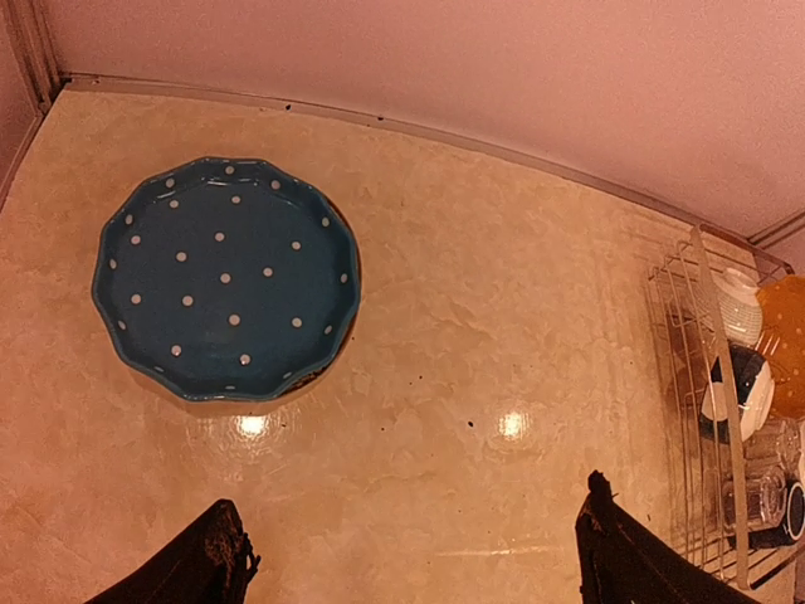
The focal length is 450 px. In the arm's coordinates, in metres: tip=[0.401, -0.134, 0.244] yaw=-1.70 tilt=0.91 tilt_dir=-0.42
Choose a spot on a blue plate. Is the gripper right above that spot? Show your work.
Blue plate: at (227, 277)
Spot straight below the gripper: (298, 495)
Offset right in the image ≈ -0.064 m
Offset up in the image ≈ 0.149 m
Image right, in the arm's axes = (cos(yaw), sin(yaw)) = (cos(-1.70), sin(-1.70)) = (-0.129, -0.992)
Image up, in the arm's axes = (-sin(yaw), cos(yaw)) = (0.992, -0.129)
Move = offset right * image right + offset up * image up = -0.064 * (-0.129, -0.992) + 0.149 * (0.992, -0.129) = (0.156, 0.044) m
New position = tip + move = (0.401, -0.134) + (0.156, 0.044) = (0.557, -0.090) m
Length of the move = sqrt(0.156^2 + 0.044^2) = 0.162 m
Lined up (within 0.02 m)? 0.162 >= 0.02, so no
